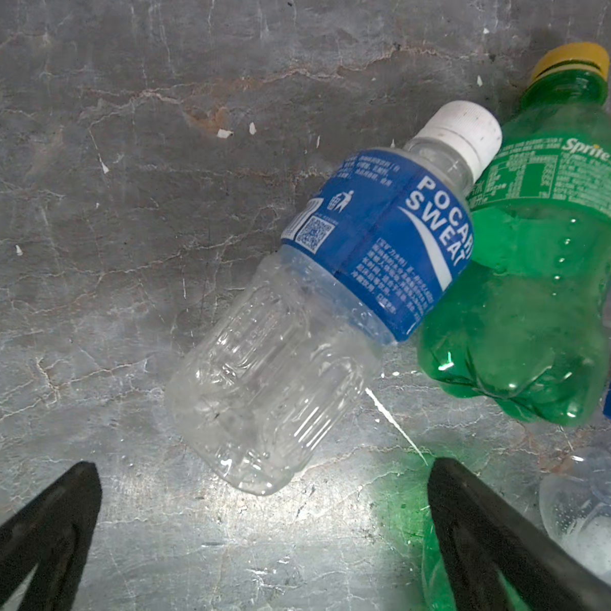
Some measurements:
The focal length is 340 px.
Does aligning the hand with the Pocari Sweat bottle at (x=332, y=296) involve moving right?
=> yes
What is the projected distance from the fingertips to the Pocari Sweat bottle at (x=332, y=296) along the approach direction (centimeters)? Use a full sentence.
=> Projected onto the approach axis, the distance from the fingertips to the Pocari Sweat bottle at (x=332, y=296) comes to 4.0 cm.
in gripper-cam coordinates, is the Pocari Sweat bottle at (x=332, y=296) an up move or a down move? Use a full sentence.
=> Aiming the end effector at the Pocari Sweat bottle at (x=332, y=296) requires, in the camera image, a move up.
